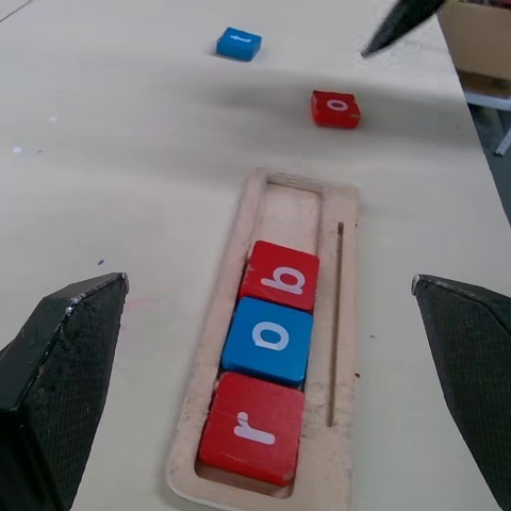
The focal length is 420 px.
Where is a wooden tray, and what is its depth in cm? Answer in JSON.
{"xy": [286, 210], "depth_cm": 22.4}
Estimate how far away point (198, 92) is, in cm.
29.6
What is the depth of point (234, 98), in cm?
29.6
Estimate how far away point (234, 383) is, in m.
0.15
